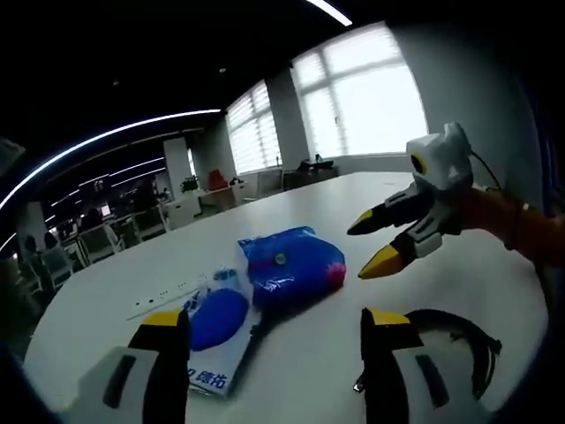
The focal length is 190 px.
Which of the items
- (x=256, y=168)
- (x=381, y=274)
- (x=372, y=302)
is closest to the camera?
(x=381, y=274)

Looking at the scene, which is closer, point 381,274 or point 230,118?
point 381,274

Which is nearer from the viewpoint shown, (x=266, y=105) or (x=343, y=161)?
(x=343, y=161)

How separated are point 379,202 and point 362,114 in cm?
180.8

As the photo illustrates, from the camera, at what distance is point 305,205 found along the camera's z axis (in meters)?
0.750

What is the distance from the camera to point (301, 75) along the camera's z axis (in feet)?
6.959

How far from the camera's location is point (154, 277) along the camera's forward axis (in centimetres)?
37.4

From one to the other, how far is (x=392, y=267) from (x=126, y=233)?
10.699 feet

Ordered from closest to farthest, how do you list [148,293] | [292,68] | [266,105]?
[148,293] → [292,68] → [266,105]

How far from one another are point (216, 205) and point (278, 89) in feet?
7.886

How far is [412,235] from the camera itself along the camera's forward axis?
6.33 inches

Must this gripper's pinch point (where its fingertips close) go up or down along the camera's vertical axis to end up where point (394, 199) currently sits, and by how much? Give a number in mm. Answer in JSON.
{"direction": "up", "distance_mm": 87}

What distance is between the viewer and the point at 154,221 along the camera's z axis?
7.108 feet

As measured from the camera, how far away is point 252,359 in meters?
0.160

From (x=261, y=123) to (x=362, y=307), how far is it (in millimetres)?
3648

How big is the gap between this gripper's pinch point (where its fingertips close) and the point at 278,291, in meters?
0.095

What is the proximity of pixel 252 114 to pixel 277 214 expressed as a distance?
11.253ft

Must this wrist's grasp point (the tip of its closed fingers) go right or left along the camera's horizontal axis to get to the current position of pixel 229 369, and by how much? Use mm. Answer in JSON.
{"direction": "left", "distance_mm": 43}

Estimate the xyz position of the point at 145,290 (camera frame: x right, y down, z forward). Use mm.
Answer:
(-298, 145, 322)

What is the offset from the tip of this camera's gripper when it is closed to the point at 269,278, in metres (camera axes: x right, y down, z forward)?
(-0.008, 0.014, 0.094)

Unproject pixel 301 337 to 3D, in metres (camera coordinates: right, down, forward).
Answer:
(0.025, 0.125, 0.180)

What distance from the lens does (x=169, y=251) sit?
1.787 feet

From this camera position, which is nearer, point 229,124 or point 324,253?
point 324,253

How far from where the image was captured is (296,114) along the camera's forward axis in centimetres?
245.1

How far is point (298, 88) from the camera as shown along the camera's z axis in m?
2.262

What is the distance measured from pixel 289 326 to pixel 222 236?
0.436 metres

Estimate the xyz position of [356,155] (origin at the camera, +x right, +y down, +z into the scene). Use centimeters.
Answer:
(95.6, -86.4, 206.1)
